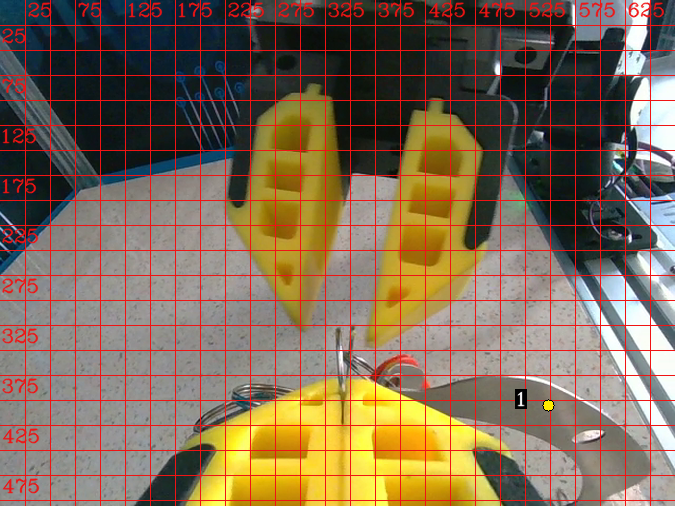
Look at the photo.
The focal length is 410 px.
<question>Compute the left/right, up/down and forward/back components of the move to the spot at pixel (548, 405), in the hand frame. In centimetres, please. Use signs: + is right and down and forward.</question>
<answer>+6.2, +2.4, +2.2</answer>
